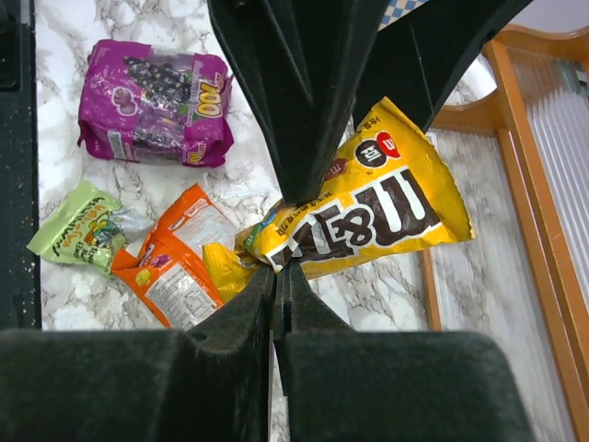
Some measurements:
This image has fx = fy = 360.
In this image, is the yellow packet seen at (368, 212) over 19 centimeters away from the camera?
A) Yes
B) No
B
Say whether the surface at (150, 102) is located less than 23 centimeters from the camera that shot this.
A) Yes
B) No
B
Looking at this photo, what's the depth of the surface at (474, 215)?
A) 50.8 centimeters
B) 33.0 centimeters
C) 21.5 centimeters
D) 14.0 centimeters
A
The surface at (431, 317) is how far from the surface at (517, 225)?
A) 22.2 centimeters
B) 12.2 centimeters
A
The surface at (517, 225) farther than the surface at (312, 267) by?
A) 68.6 centimeters
B) 36.9 centimeters
C) 127.7 centimeters
D) 19.8 centimeters
B
Which has more distance from the camera: the surface at (356, 279) or the surface at (465, 360)?
A) the surface at (465, 360)
B) the surface at (356, 279)
B
